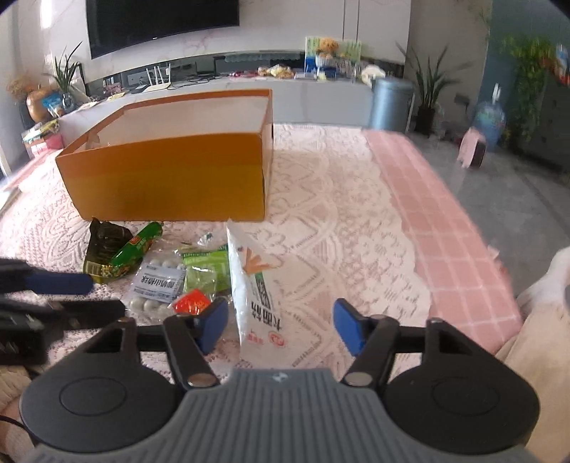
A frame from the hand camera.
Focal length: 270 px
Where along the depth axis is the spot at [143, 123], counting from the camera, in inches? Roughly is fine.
Depth: 17 inches.
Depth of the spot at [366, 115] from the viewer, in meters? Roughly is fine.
It's 1.60 meters away.
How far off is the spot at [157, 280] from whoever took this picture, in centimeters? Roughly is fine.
24 centimeters from the camera.
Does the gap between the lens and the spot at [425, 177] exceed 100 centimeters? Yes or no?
no
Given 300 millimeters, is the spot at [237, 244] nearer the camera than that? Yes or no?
yes
